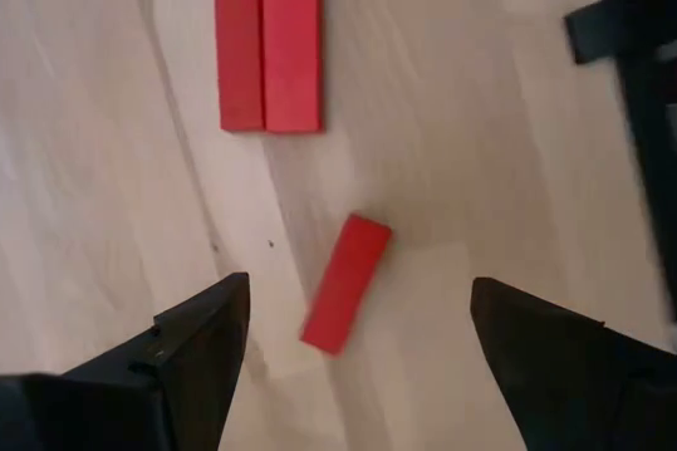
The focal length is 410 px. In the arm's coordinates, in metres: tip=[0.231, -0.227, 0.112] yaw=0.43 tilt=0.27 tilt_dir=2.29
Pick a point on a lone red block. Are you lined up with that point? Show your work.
Lone red block: at (347, 283)
Where the gripper would land: (363, 245)
Gap right in the image ≈ -0.009 m
Gap up in the image ≈ -0.021 m
Image right, in the arm's axes = (cos(yaw), sin(yaw)) = (cos(0.43), sin(0.43)) = (0.909, 0.417)
Image up, in the arm's axes = (-sin(yaw), cos(yaw)) = (-0.417, 0.909)
Move = gap right × image right + gap up × image up = -0.009 × (0.909, 0.417) + (-0.021) × (-0.417, 0.909) = (0.001, -0.023) m
Goal = tip + move = (0.231, -0.227) + (0.001, -0.023) = (0.232, -0.250) m
Distance to move = √(0.001² + (-0.023)²) = 0.023 m
Lined up (within 0.02 m)? 0.023 ≥ 0.02, so no
